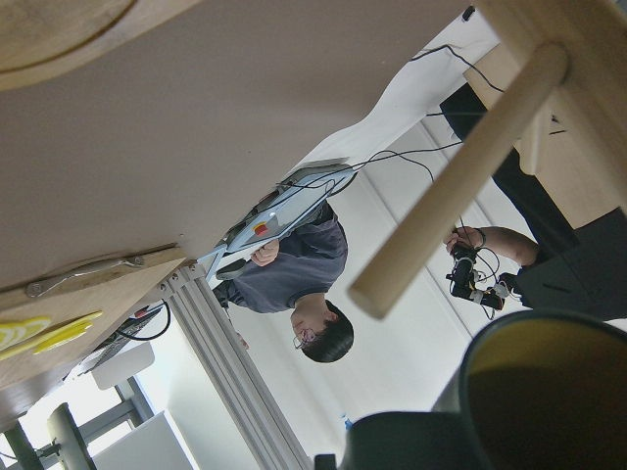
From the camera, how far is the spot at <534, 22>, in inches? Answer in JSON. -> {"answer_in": 5.0}
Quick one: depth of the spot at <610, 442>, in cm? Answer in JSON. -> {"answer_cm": 15.9}
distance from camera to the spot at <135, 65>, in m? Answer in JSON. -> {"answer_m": 0.222}
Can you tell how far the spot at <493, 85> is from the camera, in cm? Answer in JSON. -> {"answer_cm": 92.5}
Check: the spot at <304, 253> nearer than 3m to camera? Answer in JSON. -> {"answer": true}
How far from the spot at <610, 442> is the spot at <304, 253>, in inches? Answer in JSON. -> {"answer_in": 60.0}
